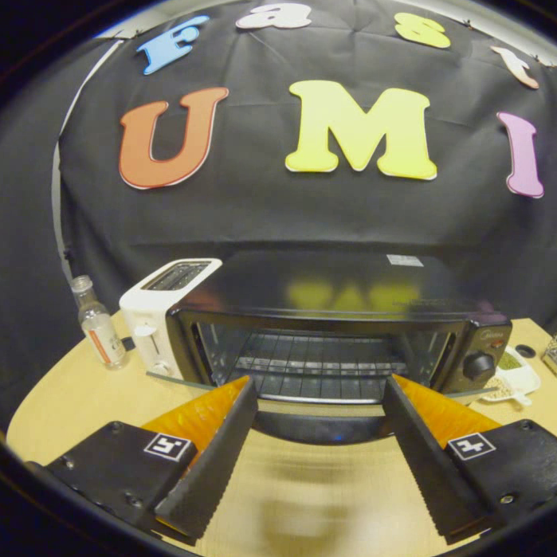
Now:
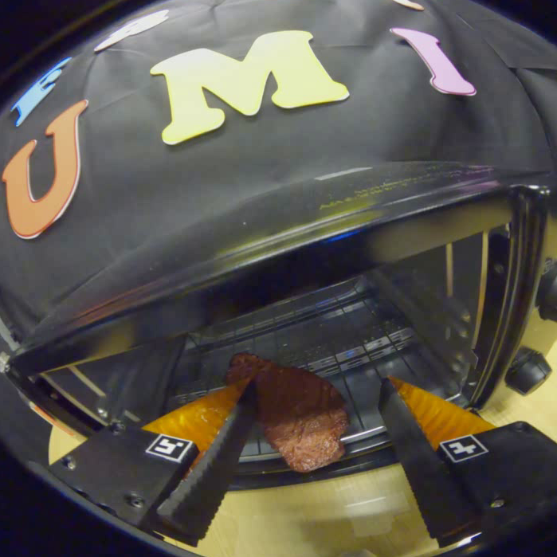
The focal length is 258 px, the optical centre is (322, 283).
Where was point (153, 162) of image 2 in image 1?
[271, 178]
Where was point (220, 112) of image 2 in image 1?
[335, 158]
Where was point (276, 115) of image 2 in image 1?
[375, 176]
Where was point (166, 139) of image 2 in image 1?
[287, 164]
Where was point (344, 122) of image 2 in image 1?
[422, 201]
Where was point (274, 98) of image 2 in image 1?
[379, 162]
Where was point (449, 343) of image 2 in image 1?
[421, 375]
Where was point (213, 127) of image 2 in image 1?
[326, 170]
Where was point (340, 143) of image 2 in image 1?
[414, 217]
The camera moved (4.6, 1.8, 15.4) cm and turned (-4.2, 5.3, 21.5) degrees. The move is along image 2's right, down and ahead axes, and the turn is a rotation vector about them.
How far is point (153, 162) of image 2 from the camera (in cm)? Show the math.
In image 1: (271, 178)
Lens distortion: too large to triangulate
Estimated depth: about 33.7 cm
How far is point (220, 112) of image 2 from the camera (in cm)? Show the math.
In image 1: (335, 158)
Lens distortion: too large to triangulate
Estimated depth: about 34.0 cm
